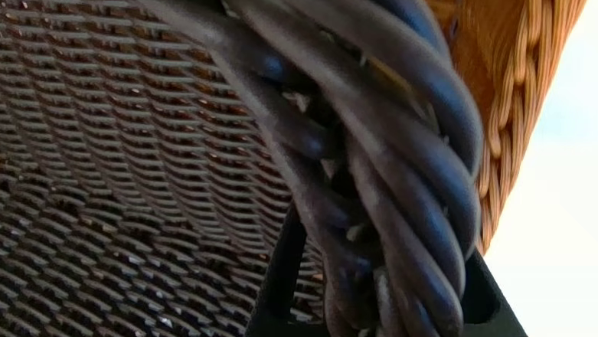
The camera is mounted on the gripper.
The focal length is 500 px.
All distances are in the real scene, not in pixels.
Please give distance of point [575, 67] from point [565, 299]. A rough figure will do.
17cm
Please give distance of point [577, 297] from point [590, 22]. A rough figure will do.
19cm
Please give distance of point [589, 93] from point [565, 326]. A rough figure will do.
18cm
Depth order question: does point [565, 326] come after point [589, 93] going away from the camera? (yes/no)
yes
Depth-wise, which is further back, point [577, 297] or point [575, 67]?
point [577, 297]
What's the z-distance of point [565, 299] from the camera? A rough figure will do.
34cm
what is distance of point [590, 22] to the camera
A rough figure will do.
25cm
